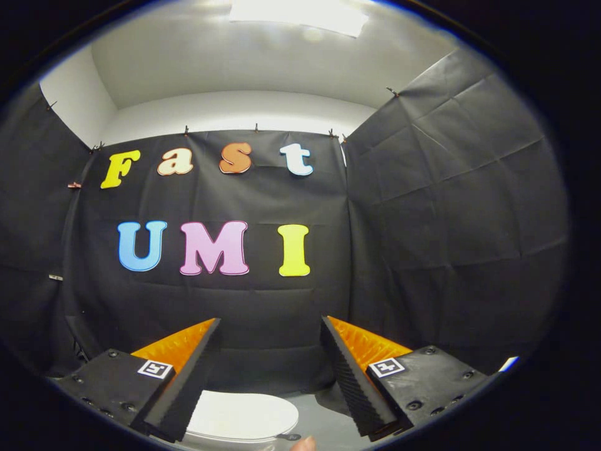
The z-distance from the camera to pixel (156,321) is 75.6 cm.
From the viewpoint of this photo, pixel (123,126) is 128.2 cm away.
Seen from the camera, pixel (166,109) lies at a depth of 146.5 cm.
